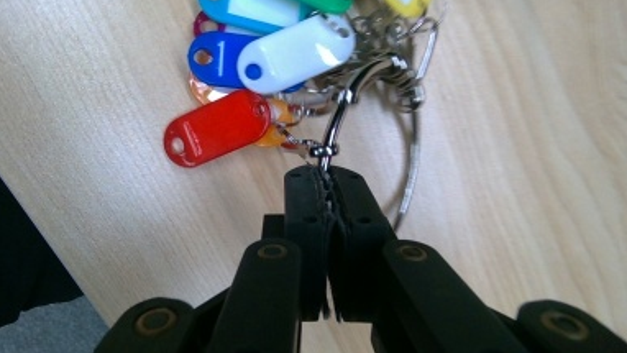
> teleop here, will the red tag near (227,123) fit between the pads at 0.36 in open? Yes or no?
no
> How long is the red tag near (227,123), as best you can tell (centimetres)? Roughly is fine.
5 cm
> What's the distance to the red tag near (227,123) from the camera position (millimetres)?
144 mm
